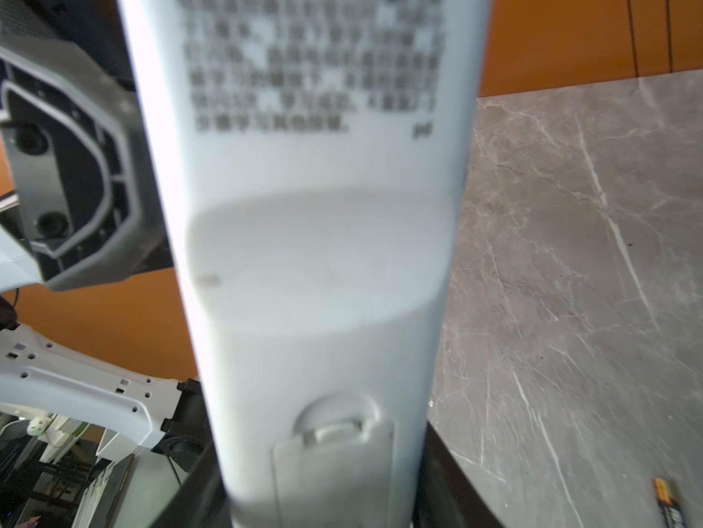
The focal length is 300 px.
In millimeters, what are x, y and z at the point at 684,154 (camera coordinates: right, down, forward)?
(355, -110, 338)

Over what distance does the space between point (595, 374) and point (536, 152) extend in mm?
329

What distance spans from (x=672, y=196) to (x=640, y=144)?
9.3cm

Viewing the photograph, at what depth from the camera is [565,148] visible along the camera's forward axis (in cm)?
44.2

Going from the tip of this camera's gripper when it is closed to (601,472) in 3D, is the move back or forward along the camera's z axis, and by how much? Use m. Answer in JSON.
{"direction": "forward", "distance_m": 0.140}

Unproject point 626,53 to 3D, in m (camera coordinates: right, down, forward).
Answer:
(0.401, -0.287, 0.451)

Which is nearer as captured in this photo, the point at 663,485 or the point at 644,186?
the point at 663,485

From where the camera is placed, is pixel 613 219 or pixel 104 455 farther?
pixel 104 455

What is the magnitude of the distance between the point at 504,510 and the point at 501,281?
0.216 metres

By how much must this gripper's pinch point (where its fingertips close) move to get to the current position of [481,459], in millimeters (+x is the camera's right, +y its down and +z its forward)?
(125, 119, 187)

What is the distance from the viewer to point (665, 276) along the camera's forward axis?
0.932 ft

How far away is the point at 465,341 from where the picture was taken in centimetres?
35.8

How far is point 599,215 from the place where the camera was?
353mm

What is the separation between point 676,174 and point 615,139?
92mm

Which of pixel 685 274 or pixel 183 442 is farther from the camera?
pixel 183 442

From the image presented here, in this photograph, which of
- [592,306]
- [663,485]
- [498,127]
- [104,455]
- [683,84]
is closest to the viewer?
[663,485]

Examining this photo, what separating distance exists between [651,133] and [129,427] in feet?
2.310

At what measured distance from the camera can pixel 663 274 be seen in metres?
0.285

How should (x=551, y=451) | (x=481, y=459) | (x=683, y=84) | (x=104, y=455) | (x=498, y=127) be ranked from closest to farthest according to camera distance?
(x=551, y=451)
(x=481, y=459)
(x=683, y=84)
(x=498, y=127)
(x=104, y=455)

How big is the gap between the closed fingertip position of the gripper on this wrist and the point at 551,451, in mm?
255

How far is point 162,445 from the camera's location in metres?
0.353

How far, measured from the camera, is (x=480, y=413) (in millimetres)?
304

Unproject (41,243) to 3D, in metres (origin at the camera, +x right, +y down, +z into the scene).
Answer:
(-0.083, -0.005, 0.074)

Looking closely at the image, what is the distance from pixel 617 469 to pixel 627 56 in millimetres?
523

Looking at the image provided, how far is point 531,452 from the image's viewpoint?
10.44 inches

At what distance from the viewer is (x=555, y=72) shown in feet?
1.779

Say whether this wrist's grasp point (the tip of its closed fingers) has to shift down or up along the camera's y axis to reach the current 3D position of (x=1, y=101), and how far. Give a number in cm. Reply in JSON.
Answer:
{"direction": "up", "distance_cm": 8.3}
